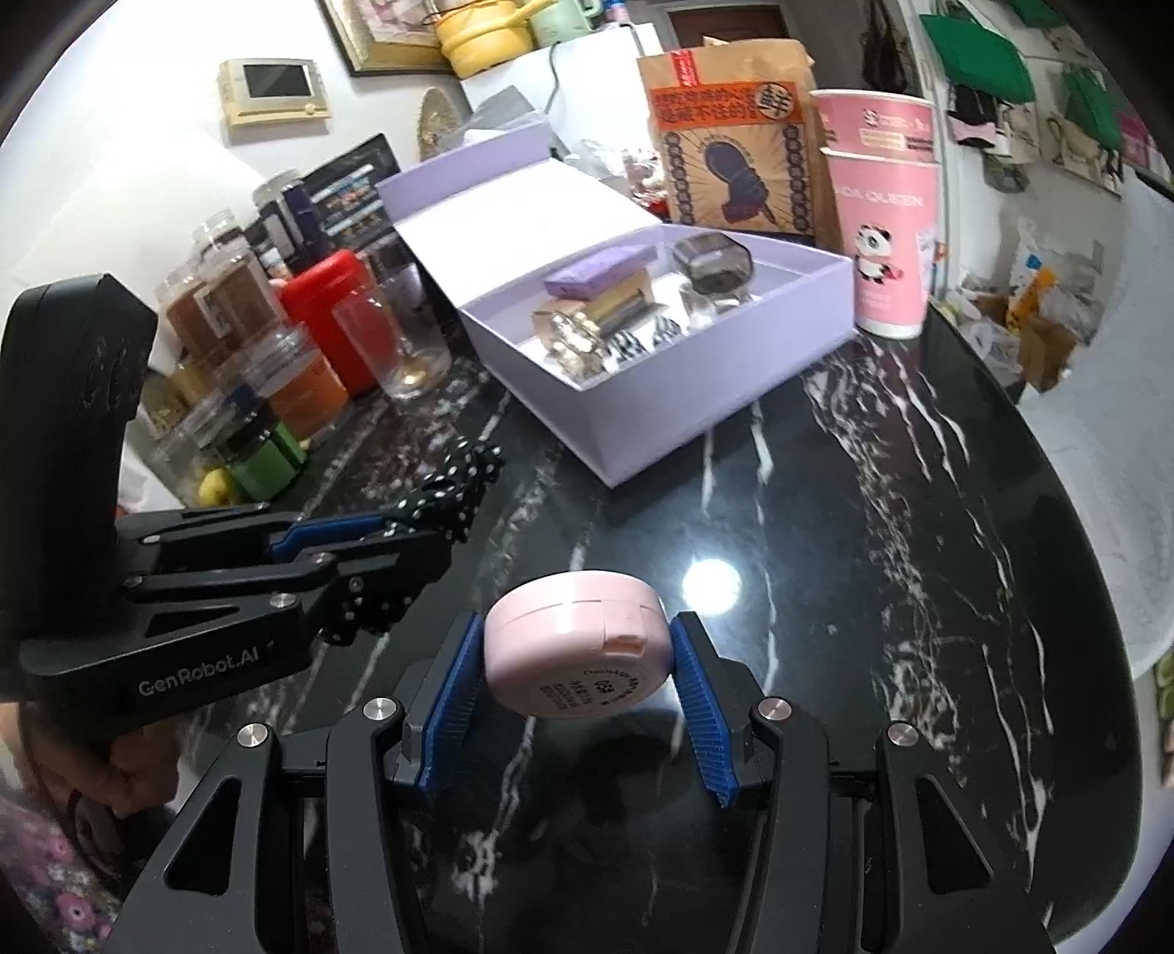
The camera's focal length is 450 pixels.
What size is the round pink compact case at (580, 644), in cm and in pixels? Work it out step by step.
Real span: about 4.4 cm
Edge pixels: (484, 650), (670, 639)
Span in the image = sqrt((670 - 484)^2 + (650 - 639)^2) = 186 px
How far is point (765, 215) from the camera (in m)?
0.31
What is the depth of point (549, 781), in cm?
13.9
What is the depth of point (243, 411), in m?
0.34
